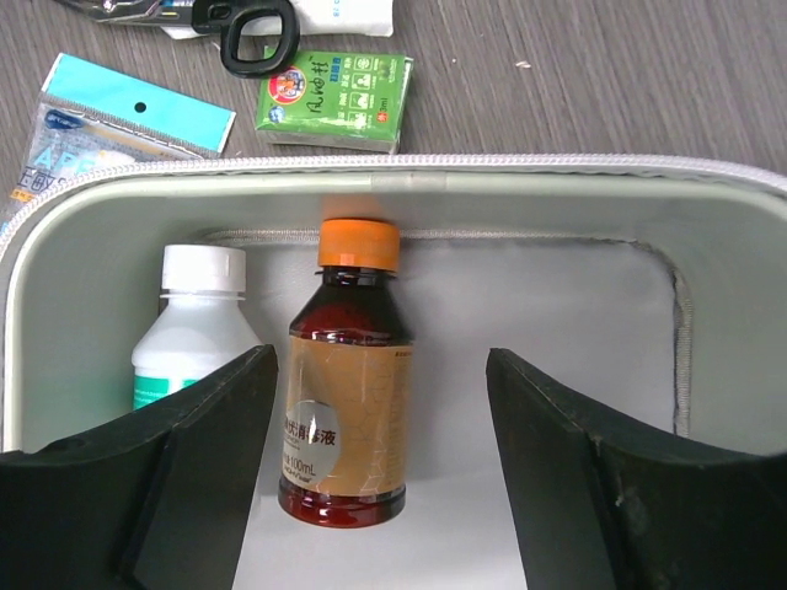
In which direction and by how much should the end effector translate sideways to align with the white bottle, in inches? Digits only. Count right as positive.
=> -2.4
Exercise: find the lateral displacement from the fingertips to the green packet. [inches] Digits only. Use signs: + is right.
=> -0.7
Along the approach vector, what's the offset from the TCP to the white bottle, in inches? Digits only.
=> 0.5
